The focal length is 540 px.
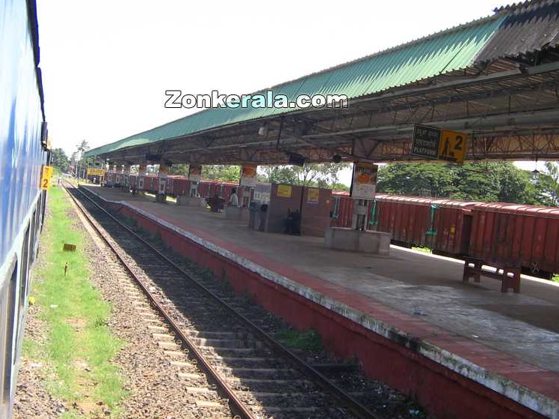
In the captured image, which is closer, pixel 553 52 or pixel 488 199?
pixel 553 52

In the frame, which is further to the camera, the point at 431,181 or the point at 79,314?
the point at 431,181

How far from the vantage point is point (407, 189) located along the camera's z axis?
46.3 meters

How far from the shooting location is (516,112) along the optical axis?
35.8 feet

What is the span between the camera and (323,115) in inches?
633

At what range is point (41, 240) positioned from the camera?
1743 centimetres

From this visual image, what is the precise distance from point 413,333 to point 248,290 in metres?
5.89

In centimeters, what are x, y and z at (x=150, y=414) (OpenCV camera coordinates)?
(-138, 220, 572)

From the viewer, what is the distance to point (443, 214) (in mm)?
22054

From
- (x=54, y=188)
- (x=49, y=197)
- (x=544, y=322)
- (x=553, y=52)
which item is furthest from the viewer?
(x=54, y=188)

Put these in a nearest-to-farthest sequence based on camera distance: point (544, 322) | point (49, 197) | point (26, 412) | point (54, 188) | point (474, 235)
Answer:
point (26, 412)
point (544, 322)
point (474, 235)
point (49, 197)
point (54, 188)

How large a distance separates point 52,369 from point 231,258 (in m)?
6.83

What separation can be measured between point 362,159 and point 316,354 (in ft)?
36.3

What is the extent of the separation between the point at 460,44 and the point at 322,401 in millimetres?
6121

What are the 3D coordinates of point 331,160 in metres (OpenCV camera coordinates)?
(2.03, -1.94, 20.97)

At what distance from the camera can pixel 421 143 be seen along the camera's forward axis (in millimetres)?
11391

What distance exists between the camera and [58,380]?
21.0 ft

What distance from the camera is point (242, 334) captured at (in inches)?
359

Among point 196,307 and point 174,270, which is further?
point 174,270

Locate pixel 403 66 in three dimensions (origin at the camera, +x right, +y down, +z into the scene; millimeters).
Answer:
(2395, -2773, 10349)

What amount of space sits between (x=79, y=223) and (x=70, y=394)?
66.9 feet

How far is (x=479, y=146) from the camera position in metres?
15.5

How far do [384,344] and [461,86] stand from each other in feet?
17.9
